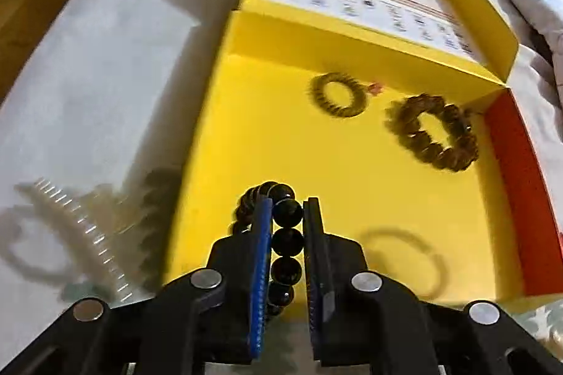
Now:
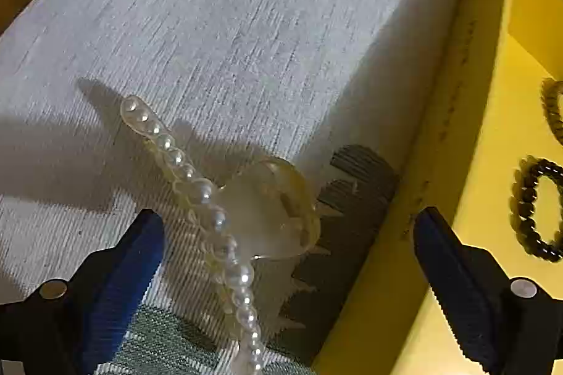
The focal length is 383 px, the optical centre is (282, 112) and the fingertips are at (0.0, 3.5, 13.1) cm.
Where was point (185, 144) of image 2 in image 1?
[72, 197]
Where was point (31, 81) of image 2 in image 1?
out of view
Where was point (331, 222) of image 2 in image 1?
[153, 214]
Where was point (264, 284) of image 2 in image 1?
[126, 257]
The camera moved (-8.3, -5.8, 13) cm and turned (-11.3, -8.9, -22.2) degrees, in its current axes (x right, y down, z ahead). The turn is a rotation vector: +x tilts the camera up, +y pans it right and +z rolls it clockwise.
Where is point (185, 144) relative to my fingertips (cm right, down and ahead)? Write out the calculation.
Same point in image 1: (72, 197)
Lens distortion: noticeable, but triangulation still works here
With the camera's turn undone = (72, 197) rotated by (11.3, 8.9, 22.2) degrees = (142, 51)
Disparity in y = 51 - 144 = -93 px
Pixels from centre = 51 - 112 = -61 px
Depth = (focal length × move down - pixels from centre × move ahead) / disparity = (383 × (-5.8) - (-61) × 13) / (-93) = (-2221.4 - (-793)) / (-93) = -1428.4 / (-93) = 15.4 cm
Right of the camera = (x - centre x) × depth / focal length = (185 - 282) × 15.4 / 383 = -3.9 cm
Down from the camera = (y - centre y) × depth / focal length = (144 - 112) × 15.4 / 383 = 1.3 cm
Offset = (right, down, depth) - fingertips = (-3.9, 1.3, 15.4) - (0.0, 3.5, 13.1) = (-3.9, -2.2, 2.3) cm
Between the fingers? no
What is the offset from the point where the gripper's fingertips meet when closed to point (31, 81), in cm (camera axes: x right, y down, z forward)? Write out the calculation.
Same point in image 1: out of view, so can't triangulate
Estimated depth ≈ 15.0 cm
Right of the camera ≈ -11.7 cm
Down from the camera ≈ -1.4 cm
Offset = (right, down, depth) - fingertips = (-11.7, -1.4, 15.0) - (0.0, 3.5, 13.1) = (-11.7, -4.9, 1.9) cm
Between the fingers? no
